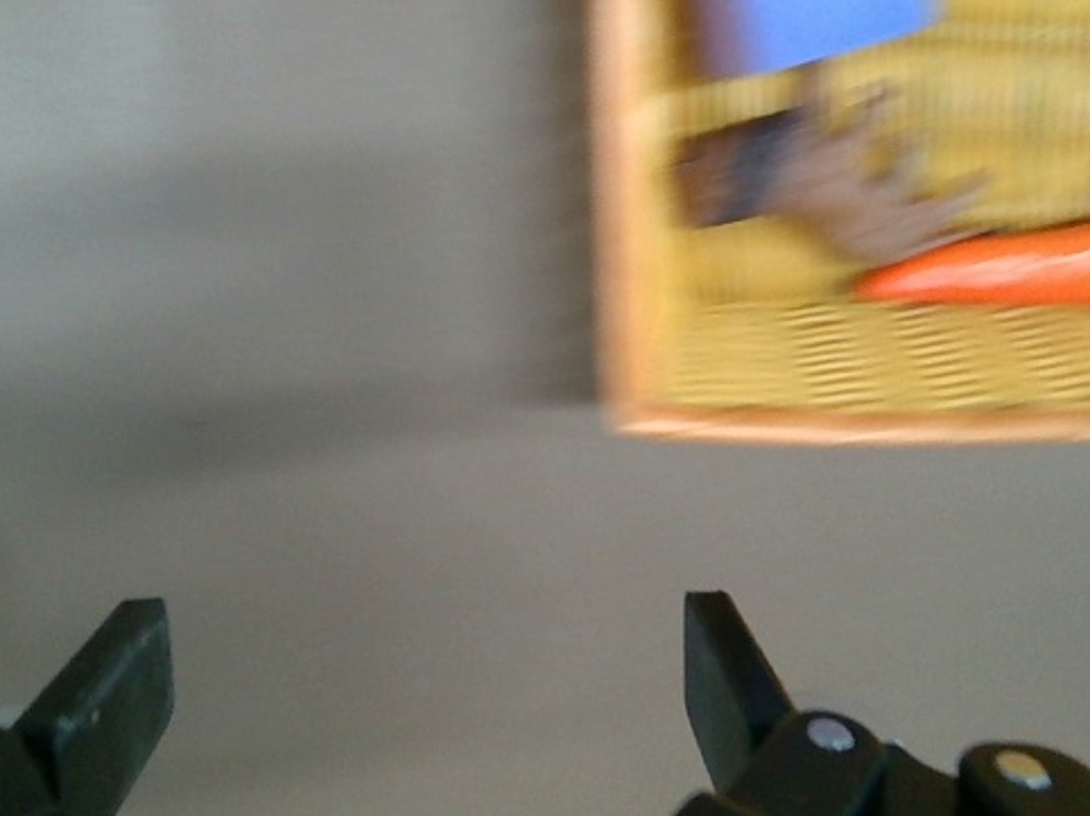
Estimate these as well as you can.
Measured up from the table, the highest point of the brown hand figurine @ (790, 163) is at 3 cm.
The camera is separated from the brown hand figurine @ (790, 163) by 32 cm.
